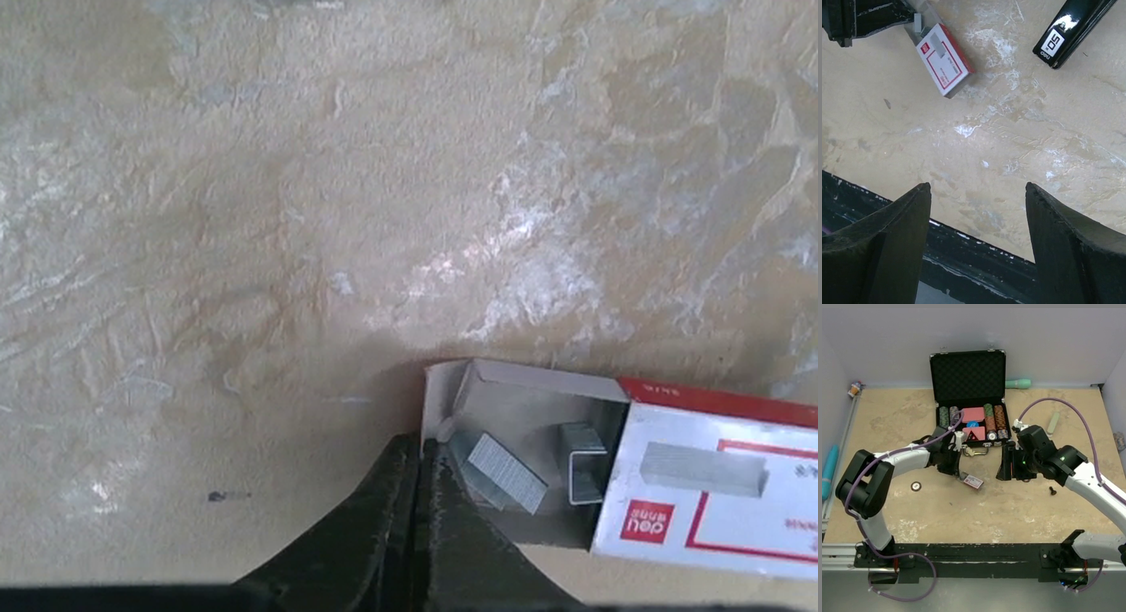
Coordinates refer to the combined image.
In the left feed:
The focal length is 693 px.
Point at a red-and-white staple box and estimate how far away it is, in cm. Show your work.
Position in the image: (755, 489)
Opposite edges: (655, 561), (680, 386)
Apparent size = √((680 - 655)² + (561 - 386)²) = 177 px
Real size ≈ 3.9 cm
Depth = focal length × real size / apparent size = 693 × 3.9 / 177 = 15.3 cm
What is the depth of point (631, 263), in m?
0.15
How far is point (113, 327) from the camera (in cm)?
12.3
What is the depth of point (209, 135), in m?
0.12
